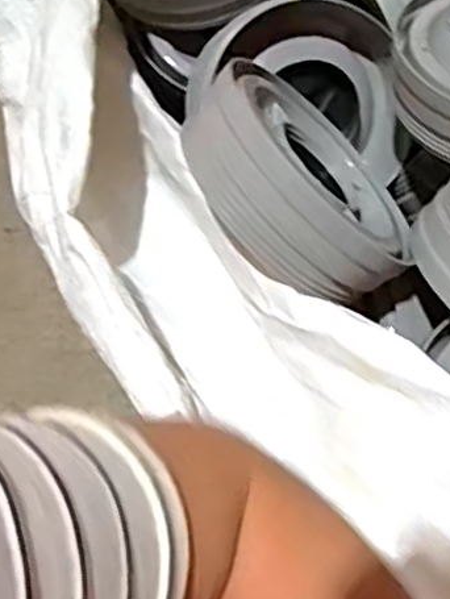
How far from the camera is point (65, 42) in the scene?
48.7cm

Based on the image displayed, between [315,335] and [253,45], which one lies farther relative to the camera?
[253,45]

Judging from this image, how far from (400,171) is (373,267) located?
0.463ft

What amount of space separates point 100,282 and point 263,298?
0.093m

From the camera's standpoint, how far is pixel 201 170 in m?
0.463

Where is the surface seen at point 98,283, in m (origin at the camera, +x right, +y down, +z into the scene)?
(-0.069, -0.009, 0.446)

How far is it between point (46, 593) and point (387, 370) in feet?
0.780

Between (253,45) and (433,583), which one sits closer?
(433,583)

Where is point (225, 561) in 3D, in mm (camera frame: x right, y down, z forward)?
(1, 91, 294)

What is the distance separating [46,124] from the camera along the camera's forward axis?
0.479 meters

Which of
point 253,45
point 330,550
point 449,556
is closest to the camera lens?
point 330,550

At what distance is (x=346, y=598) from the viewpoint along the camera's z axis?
0.967 feet

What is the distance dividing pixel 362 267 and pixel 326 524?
195 millimetres

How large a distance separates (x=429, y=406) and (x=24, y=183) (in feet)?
1.148

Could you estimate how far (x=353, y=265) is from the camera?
0.470 m

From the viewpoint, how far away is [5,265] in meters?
1.063

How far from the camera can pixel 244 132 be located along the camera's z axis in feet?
1.481

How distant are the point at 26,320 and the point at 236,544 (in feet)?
2.506

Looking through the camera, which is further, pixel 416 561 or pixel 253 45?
pixel 253 45

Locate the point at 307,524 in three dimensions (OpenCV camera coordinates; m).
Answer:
(0.031, 0.082, 0.306)

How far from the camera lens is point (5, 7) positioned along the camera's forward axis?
0.631 metres

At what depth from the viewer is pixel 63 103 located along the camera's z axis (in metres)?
0.482

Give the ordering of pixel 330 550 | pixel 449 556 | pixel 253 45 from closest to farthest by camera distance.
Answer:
pixel 330 550
pixel 449 556
pixel 253 45
